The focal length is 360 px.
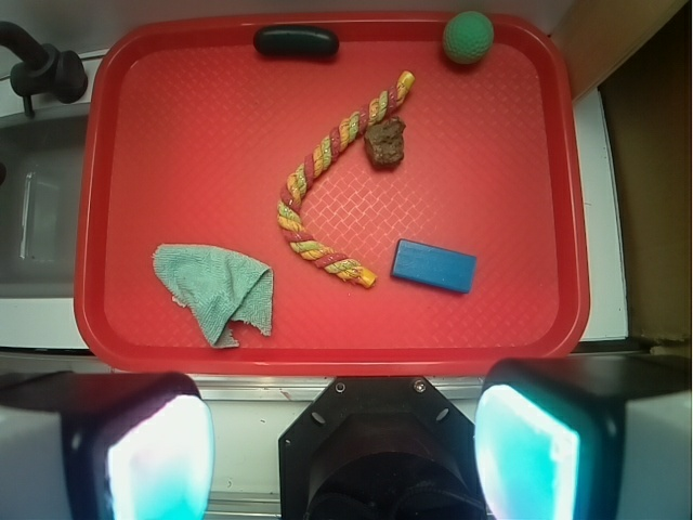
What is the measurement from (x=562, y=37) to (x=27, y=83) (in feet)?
1.620

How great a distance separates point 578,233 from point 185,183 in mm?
338

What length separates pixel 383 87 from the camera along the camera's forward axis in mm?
315

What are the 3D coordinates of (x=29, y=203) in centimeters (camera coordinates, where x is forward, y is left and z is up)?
(32.6, 29.2, 6.1)

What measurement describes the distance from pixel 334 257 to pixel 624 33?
281 mm

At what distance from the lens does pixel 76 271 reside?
0.295 metres

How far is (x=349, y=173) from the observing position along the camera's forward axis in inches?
12.10

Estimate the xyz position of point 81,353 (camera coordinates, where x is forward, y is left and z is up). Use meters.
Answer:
(0.314, 0.227, -0.081)

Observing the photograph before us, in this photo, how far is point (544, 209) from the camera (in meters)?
0.304

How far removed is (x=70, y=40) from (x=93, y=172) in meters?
0.150

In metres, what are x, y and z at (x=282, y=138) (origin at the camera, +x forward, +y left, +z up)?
(0.313, 0.041, 0.112)

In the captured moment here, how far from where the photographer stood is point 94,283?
0.300m

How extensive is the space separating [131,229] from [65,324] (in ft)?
0.364

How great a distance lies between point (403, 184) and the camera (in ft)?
1.005

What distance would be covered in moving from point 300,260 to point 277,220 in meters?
0.040

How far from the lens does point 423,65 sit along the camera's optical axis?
12.46 inches

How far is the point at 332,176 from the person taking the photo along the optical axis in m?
0.308

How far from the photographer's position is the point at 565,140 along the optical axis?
0.293m
